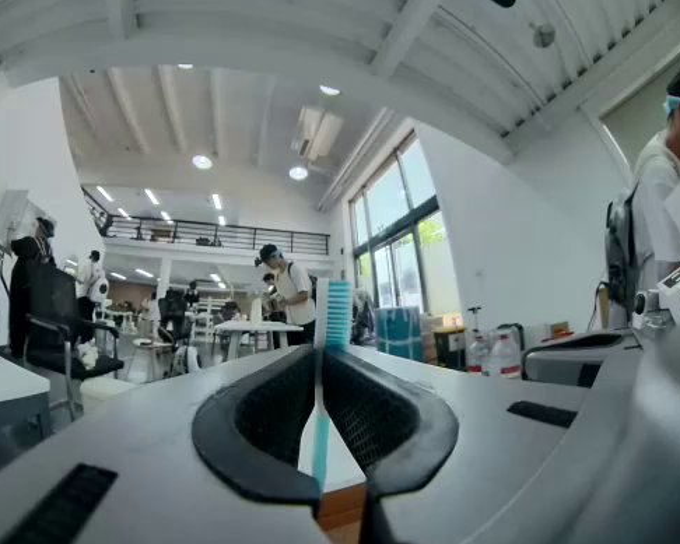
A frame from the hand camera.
What's the camera depth reading for the point at (168, 246)?
[A] 2.4 metres
[B] 4.8 metres
[C] 1.2 metres
[B]
dist the point at (262, 98) to the point at (168, 246)?
[A] 8.9 metres
[B] 4.8 metres
[B]
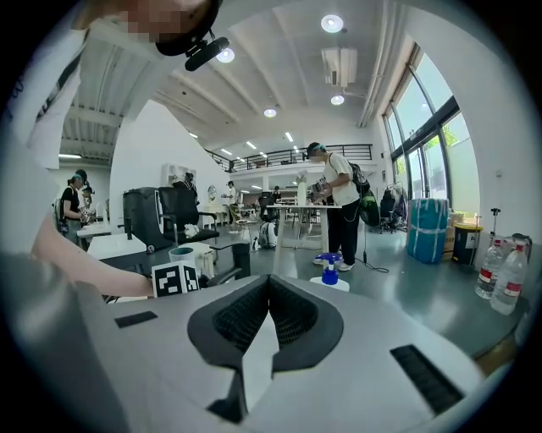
What's the camera depth reading for the point at (271, 255)?
[A] 0.9 metres
[B] 1.9 metres
[C] 4.1 metres
[B]
dist the point at (251, 138) to the point at (166, 172)?
[A] 1.4 metres
[B] 0.8 metres
[C] 4.7 metres
[D] 2.6 metres
[C]
